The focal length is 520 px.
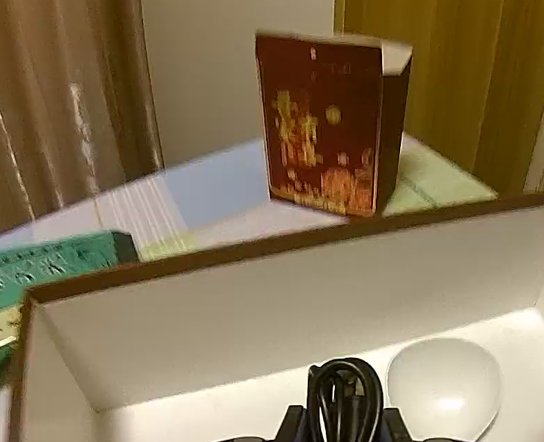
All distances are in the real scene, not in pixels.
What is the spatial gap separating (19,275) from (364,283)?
0.868 ft

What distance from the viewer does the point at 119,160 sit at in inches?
55.48

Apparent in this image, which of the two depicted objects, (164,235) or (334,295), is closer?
(334,295)

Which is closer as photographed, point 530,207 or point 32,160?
point 530,207

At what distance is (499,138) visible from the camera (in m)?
0.860

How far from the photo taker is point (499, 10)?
0.690 metres

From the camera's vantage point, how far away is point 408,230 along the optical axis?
28.2 centimetres

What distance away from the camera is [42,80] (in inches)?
46.37

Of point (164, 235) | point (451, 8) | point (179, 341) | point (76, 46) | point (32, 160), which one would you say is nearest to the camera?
point (179, 341)

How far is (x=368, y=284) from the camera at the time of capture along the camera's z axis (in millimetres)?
301

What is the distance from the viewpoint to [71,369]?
285mm

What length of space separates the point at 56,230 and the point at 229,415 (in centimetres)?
27.8

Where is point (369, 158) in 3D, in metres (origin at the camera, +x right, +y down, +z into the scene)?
(0.079, -0.052, 0.417)

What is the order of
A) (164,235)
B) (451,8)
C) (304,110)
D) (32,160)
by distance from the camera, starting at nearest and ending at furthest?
(304,110) → (164,235) → (451,8) → (32,160)

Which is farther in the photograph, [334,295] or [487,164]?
[487,164]

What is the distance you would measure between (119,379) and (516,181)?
907mm

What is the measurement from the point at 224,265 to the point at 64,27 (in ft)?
3.639

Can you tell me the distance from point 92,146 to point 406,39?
971 millimetres

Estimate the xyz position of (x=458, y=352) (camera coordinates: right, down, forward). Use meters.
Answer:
(0.113, 0.079, 0.294)

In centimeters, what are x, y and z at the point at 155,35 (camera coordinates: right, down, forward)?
(-28.0, -43.8, 114.5)

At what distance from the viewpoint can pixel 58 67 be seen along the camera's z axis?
118.2 centimetres

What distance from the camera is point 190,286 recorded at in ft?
0.887

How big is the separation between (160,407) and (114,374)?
0.041 metres
